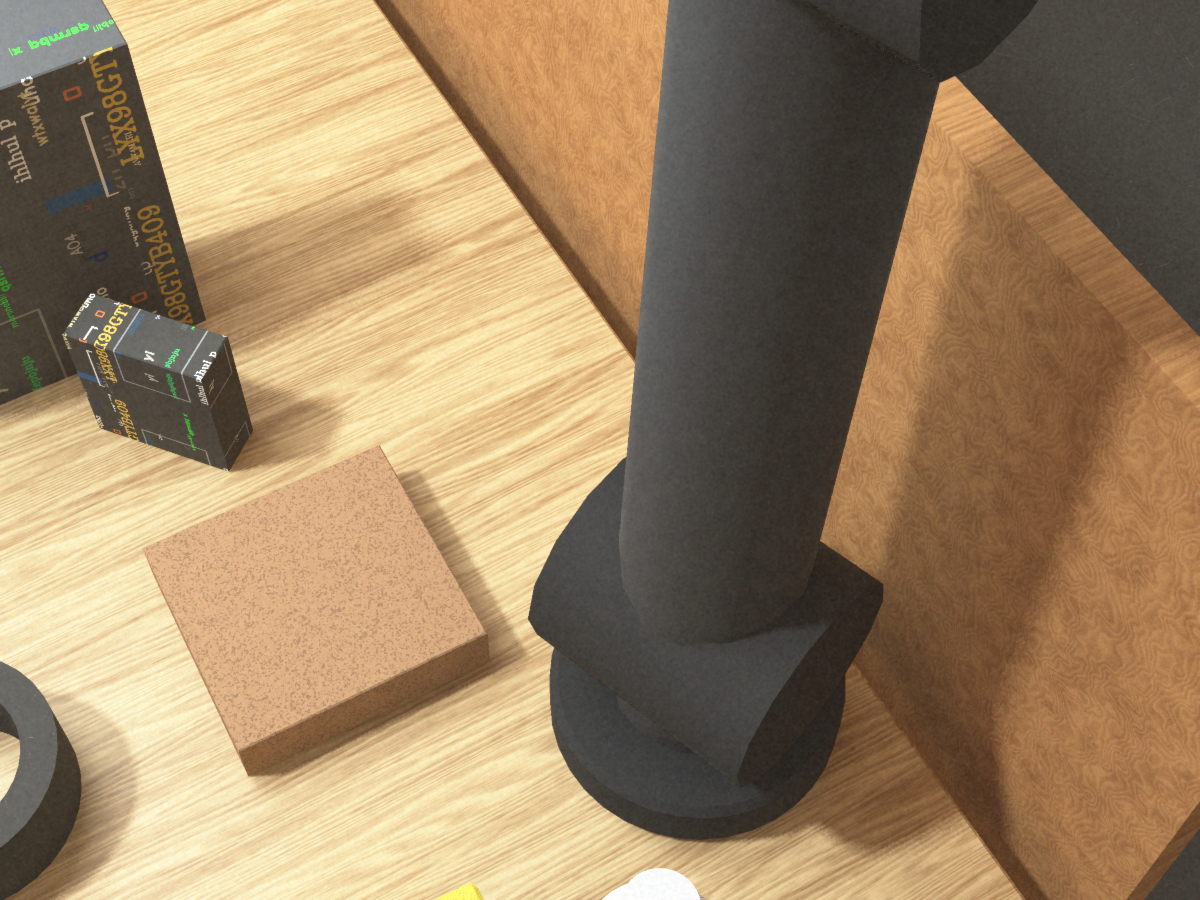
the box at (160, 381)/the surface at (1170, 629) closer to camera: the surface at (1170, 629)
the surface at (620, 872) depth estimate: 84.9 centimeters
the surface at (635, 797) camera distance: 83.5 centimeters
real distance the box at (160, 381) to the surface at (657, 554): 32.1 centimeters
